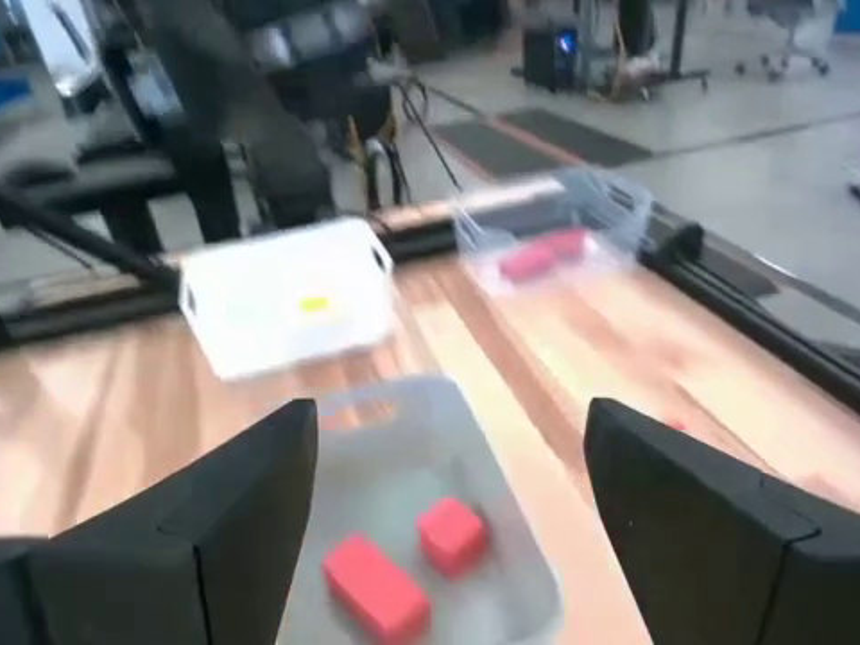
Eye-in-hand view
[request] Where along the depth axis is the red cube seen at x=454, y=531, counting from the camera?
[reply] 342 millimetres
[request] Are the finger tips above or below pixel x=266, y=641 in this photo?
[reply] above
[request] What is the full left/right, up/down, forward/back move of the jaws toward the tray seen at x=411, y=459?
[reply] 3 millimetres to the left, then 183 millimetres down, then 264 millimetres forward
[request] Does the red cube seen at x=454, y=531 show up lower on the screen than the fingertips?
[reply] yes
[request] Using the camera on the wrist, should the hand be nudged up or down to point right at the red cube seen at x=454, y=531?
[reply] down
